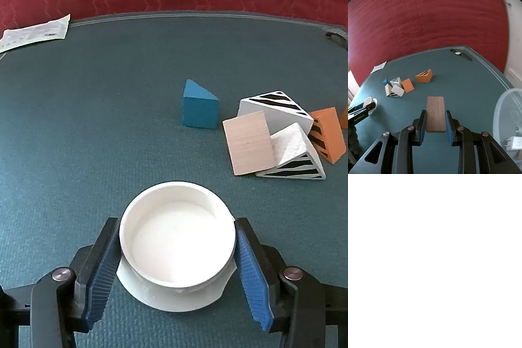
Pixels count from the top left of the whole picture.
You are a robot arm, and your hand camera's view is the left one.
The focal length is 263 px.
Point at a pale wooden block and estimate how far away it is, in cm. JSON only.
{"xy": [248, 143], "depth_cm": 17.0}
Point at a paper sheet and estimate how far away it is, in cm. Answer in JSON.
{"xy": [32, 37], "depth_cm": 35.8}
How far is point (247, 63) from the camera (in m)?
0.300
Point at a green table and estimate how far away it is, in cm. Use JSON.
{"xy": [51, 153], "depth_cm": 18.6}
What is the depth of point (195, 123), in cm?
20.6
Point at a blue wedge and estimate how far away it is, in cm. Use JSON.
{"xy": [198, 105], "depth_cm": 19.2}
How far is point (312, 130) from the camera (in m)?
0.189
